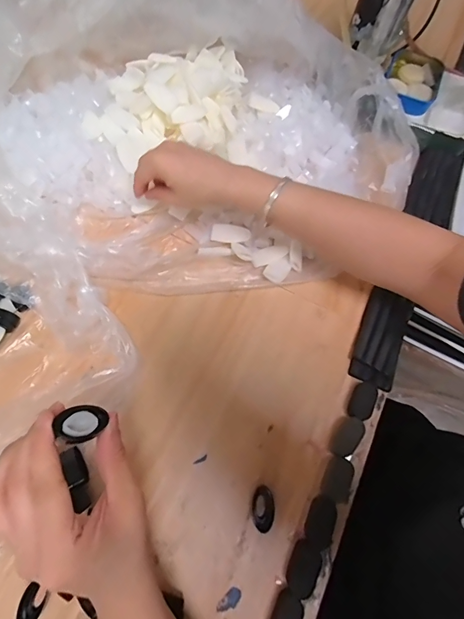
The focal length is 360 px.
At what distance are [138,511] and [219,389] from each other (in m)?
0.154

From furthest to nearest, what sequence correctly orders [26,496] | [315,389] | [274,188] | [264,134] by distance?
[264,134] > [315,389] > [274,188] > [26,496]

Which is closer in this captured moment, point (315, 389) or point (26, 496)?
point (26, 496)

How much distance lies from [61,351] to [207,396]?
0.547ft

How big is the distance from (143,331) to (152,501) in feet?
0.517

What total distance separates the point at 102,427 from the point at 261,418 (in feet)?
0.612

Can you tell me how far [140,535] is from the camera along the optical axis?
0.803ft

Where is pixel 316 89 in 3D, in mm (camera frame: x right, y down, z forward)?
(121, -323, 497)

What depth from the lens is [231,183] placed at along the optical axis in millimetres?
352

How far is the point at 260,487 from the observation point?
36.8cm

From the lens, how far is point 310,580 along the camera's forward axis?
1.118 feet

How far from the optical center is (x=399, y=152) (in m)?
0.460

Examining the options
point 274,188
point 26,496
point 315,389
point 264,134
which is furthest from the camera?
point 264,134

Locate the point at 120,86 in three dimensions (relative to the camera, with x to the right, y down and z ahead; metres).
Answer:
(-0.156, -0.313, 0.445)

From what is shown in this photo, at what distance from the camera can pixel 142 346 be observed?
1.255ft

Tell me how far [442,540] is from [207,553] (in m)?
0.219

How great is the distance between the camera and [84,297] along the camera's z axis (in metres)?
0.369

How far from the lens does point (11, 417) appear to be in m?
0.357

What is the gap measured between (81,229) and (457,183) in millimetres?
514

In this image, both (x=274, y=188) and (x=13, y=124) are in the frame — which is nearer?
(x=274, y=188)

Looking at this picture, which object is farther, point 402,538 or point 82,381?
point 402,538

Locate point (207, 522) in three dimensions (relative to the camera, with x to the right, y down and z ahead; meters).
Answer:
(-0.026, 0.189, 0.356)

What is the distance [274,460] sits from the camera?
1.233ft
